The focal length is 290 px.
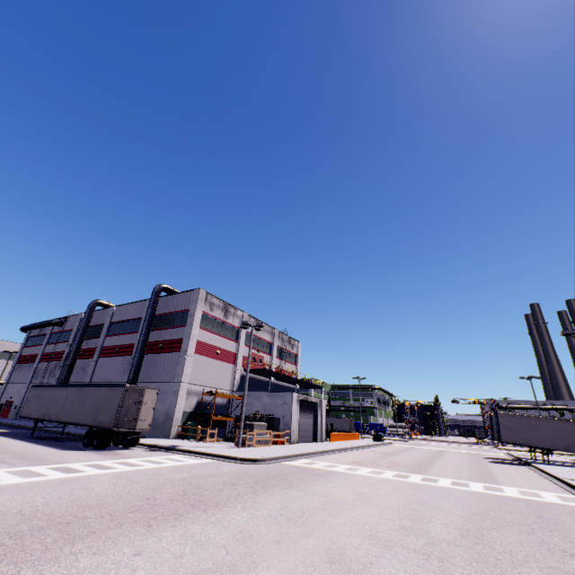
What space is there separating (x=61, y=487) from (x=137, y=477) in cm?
270

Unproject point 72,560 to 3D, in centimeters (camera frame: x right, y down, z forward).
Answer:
(-373, 472, 498)

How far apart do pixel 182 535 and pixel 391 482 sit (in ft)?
36.7

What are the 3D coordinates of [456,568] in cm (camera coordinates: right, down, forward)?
(331, 548, 561)

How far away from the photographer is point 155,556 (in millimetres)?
5293

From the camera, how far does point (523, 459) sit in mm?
28703

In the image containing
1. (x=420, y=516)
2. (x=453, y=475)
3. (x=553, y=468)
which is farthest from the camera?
(x=553, y=468)

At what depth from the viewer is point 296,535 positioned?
6727 millimetres

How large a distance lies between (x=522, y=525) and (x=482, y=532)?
6.72 feet

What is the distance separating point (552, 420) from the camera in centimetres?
2691

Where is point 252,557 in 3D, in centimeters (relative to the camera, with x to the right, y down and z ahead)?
(-66, 517, 550)

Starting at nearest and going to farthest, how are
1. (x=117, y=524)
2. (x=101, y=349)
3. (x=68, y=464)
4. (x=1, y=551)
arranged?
(x=1, y=551), (x=117, y=524), (x=68, y=464), (x=101, y=349)

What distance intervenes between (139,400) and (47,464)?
6758 mm

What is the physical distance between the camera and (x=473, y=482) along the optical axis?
15.3 m

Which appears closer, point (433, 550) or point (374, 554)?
point (374, 554)

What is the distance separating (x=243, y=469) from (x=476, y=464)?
2179 centimetres

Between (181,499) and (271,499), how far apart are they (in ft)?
9.46

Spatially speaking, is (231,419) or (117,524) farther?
(231,419)

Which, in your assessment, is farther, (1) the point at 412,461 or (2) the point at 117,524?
(1) the point at 412,461

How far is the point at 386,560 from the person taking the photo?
5.76 metres

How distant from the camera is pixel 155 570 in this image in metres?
4.82

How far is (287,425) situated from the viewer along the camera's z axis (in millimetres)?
29203

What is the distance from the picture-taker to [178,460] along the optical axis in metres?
16.2
